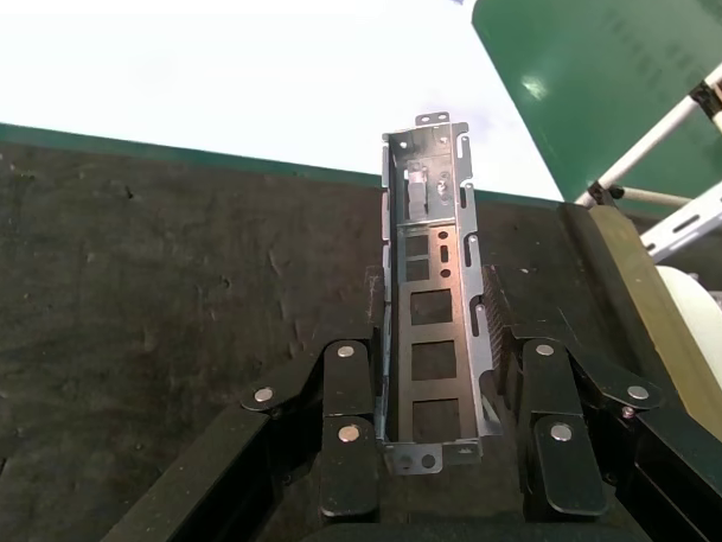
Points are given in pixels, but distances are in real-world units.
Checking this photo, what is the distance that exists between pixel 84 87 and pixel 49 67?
0.073 feet

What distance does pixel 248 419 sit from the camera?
102 mm

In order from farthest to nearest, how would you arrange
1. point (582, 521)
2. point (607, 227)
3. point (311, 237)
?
point (607, 227), point (311, 237), point (582, 521)

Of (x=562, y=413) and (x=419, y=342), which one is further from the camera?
(x=419, y=342)

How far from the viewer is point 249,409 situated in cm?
10.5

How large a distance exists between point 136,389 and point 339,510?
0.129 meters

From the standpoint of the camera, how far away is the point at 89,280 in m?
0.200

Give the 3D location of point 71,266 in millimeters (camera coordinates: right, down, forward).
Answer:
(-107, -2, 201)

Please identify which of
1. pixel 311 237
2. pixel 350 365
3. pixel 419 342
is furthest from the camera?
pixel 311 237

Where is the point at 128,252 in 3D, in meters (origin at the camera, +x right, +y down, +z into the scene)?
(-0.092, -0.007, 0.213)

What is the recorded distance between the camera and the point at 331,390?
107mm

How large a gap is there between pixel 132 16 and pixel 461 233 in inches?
14.77

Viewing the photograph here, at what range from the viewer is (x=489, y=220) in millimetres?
315

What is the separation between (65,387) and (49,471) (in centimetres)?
2.7

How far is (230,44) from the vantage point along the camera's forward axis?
1.545ft

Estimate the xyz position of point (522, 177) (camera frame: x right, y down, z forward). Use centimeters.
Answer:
(19.1, -11.1, 59.9)

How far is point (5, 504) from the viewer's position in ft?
0.506

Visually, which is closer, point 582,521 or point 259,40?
point 582,521

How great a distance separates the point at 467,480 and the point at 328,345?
0.416 feet

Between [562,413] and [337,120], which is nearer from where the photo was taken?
[562,413]

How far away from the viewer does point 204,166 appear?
0.828ft

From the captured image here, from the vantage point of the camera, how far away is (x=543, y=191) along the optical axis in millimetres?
600

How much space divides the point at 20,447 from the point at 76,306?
5.0cm
